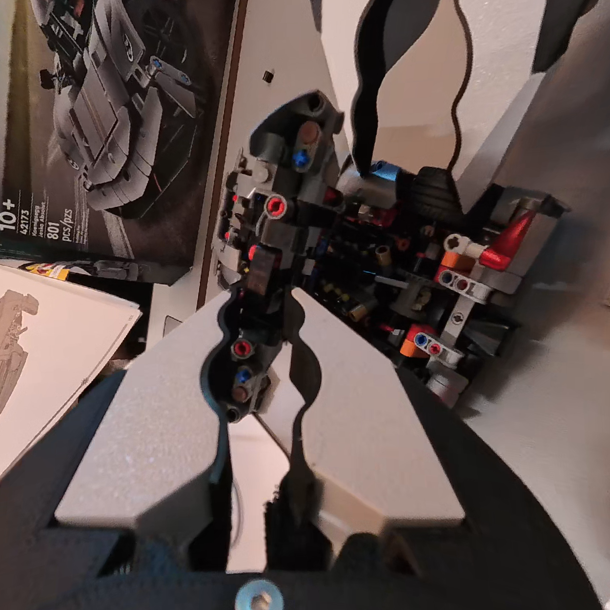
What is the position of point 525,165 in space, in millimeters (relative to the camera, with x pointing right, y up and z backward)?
(104, 66, -212)

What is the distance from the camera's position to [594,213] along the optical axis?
189 mm

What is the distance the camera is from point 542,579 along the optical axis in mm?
57

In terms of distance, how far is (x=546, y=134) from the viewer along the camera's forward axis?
0.678 ft

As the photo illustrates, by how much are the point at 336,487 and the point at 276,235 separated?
0.082 metres

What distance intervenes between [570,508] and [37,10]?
0.518 metres

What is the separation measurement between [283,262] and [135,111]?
375 millimetres

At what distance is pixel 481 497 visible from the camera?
68mm

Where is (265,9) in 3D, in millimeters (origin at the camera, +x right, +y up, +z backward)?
(-45, 288, -407)

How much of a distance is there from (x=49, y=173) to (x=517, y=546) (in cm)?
44.7

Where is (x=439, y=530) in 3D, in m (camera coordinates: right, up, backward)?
(0.020, -0.036, -0.062)

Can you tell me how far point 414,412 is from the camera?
8.4cm

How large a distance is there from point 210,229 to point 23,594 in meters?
0.437

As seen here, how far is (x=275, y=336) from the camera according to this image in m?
0.134

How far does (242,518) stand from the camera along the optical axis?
0.351m

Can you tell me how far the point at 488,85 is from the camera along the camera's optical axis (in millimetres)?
139

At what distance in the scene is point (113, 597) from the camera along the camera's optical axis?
0.045 metres
